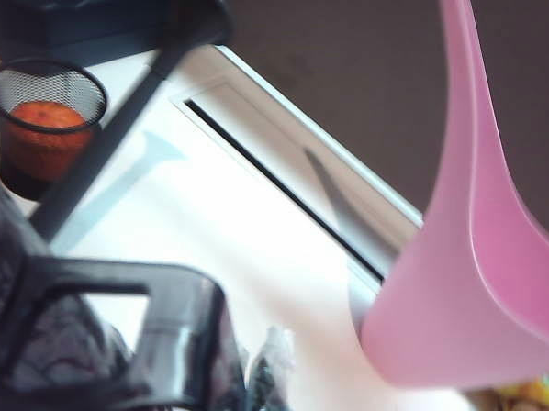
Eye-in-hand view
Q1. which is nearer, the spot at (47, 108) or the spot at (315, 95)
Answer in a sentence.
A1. Between the spot at (315, 95) and the spot at (47, 108), the nearer to the camera turns out to be the spot at (47, 108).

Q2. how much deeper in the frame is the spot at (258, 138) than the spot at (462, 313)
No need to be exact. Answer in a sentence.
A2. The range offset of the spot at (258, 138) beyond the spot at (462, 313) is 263 mm.

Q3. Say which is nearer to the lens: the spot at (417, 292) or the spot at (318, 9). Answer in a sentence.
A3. Weighing the spot at (417, 292) against the spot at (318, 9) for camera distance, the nearer is the spot at (417, 292).

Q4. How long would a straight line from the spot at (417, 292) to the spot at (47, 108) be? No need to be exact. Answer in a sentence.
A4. The real-world distance between the spot at (417, 292) and the spot at (47, 108) is approximately 355 mm.

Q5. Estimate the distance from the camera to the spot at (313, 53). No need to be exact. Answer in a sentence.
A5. In this image, the depth of the spot at (313, 53) is roughly 555 mm.

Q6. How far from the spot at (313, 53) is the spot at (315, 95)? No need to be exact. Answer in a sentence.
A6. The distance separating the spot at (315, 95) and the spot at (313, 53) is roughly 59 mm.

